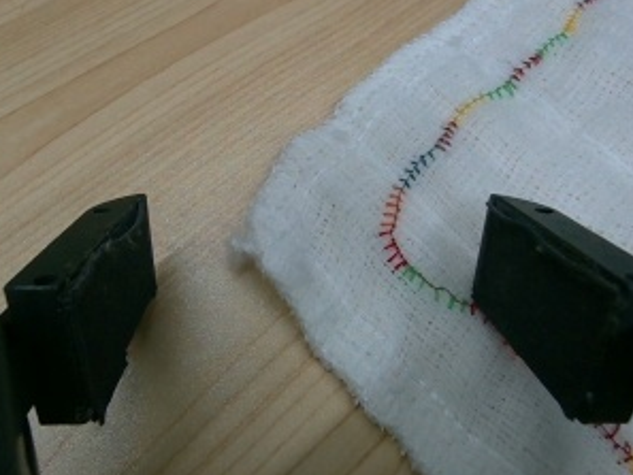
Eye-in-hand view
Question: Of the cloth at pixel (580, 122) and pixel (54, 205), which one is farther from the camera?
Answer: cloth at pixel (580, 122)

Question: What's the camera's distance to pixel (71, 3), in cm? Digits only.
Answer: 13.6

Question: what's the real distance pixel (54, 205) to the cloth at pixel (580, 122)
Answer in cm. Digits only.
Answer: 13.8

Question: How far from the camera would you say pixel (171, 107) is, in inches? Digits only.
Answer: 4.8

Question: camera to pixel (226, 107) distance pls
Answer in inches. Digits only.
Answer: 4.8

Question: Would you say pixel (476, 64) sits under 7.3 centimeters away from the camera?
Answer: No.

